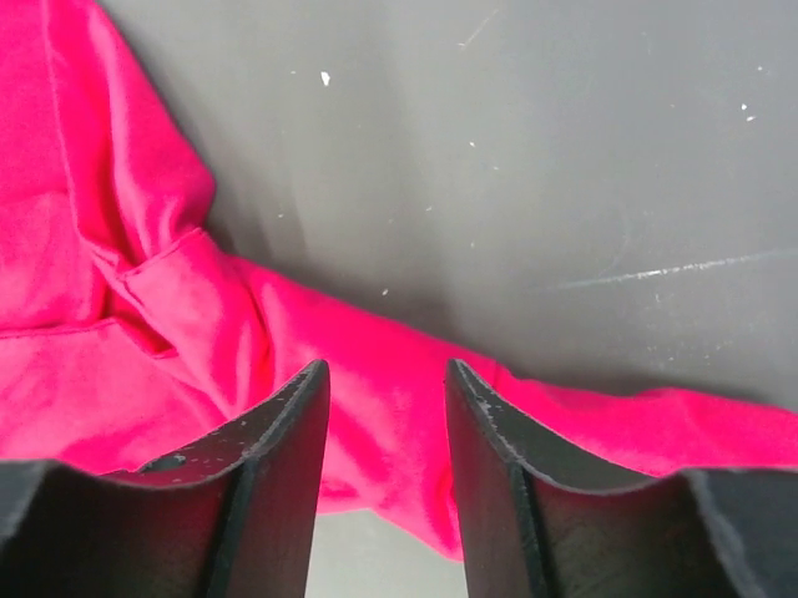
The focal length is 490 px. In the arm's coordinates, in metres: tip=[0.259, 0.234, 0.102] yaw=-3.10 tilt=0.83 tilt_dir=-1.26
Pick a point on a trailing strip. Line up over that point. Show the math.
Trailing strip: pixel (375, 388)
Where the gripper would land: (434, 335)
Error right in the picture ≈ -0.019 m
Error up in the picture ≈ -0.019 m
Picture right, in the arm's axes = (cos(yaw), sin(yaw)) = (cos(-3.10), sin(-3.10)) = (-0.999, -0.042)
Picture up, in the arm's axes = (-sin(yaw), cos(yaw)) = (0.042, -0.999)
Move = error right × picture right + error up × picture up = -0.019 × (-0.999, -0.042) + (-0.019) × (0.042, -0.999) = (0.018, 0.020) m
Goal = tip + move = (0.259, 0.234) + (0.018, 0.020) = (0.277, 0.254) m
Distance to move = √(0.018² + 0.020²) = 0.027 m
Lined up to begin with (within 0.02 m)? 0.027 ≥ 0.02, so no
